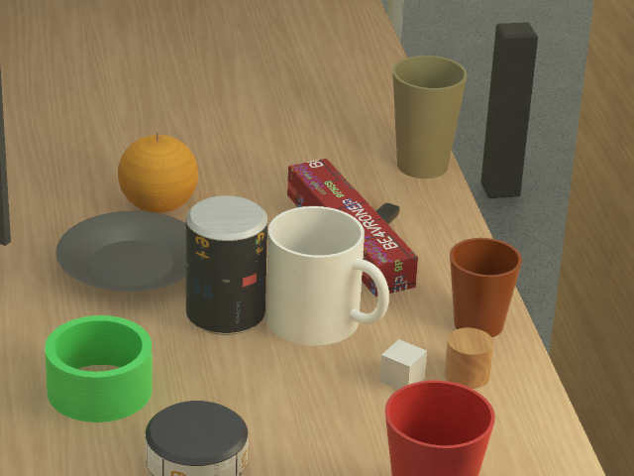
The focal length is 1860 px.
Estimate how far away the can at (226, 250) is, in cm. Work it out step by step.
True size ~ 12.7 cm
Edges: (226, 195), (226, 334)
Apparent size = 334 - 195 = 139 px
Depth = focal length * true size / apparent size = 1860 * 12.7 / 139 = 169.9 cm
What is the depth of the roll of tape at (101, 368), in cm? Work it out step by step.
True size ~ 9.1 cm
Edges: (45, 370), (151, 367)
Apparent size = sqrt((151 - 45)**2 + (370 - 367)**2) = 106 px
Depth = focal length * true size / apparent size = 1860 * 9.1 / 106 = 159.7 cm
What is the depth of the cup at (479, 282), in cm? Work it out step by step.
True size ~ 8.6 cm
Edges: (469, 327), (490, 238)
Apparent size = sqrt((490 - 469)**2 + (327 - 238)**2) = 91 px
Depth = focal length * true size / apparent size = 1860 * 8.6 / 91 = 175.8 cm
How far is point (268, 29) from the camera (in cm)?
226.0
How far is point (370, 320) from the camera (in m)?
1.691
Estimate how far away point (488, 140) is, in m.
3.411
